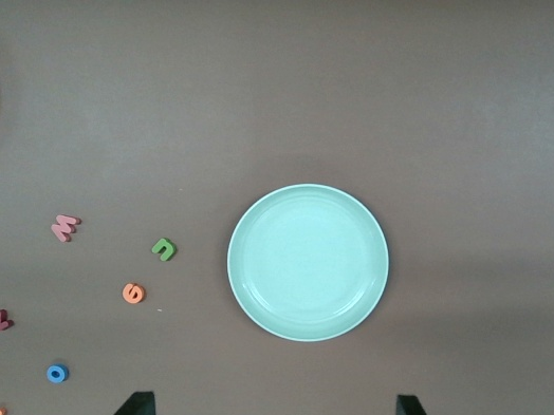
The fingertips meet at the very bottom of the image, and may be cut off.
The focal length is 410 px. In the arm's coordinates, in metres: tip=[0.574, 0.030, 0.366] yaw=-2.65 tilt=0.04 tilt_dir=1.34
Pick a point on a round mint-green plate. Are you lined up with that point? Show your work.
Round mint-green plate: pixel (307, 250)
Spot straight below the gripper: (302, 260)
Offset right in the image ≈ 0.006 m
Offset up in the image ≈ 0.013 m
Image right, in the arm's axes = (cos(yaw), sin(yaw)) = (cos(-2.65), sin(-2.65)) = (-0.882, -0.472)
Image up, in the arm's axes = (-sin(yaw), cos(yaw)) = (0.472, -0.882)
Move = offset right * image right + offset up * image up = 0.006 * (-0.882, -0.472) + 0.013 * (0.472, -0.882) = (0.001, -0.014) m
Target = tip + move = (0.574, 0.030) + (0.001, -0.014) = (0.575, 0.016) m
Distance to move = sqrt(0.001^2 + (-0.014)^2) = 0.014 m
Lined up (within 0.02 m)? 0.014 < 0.02, so yes
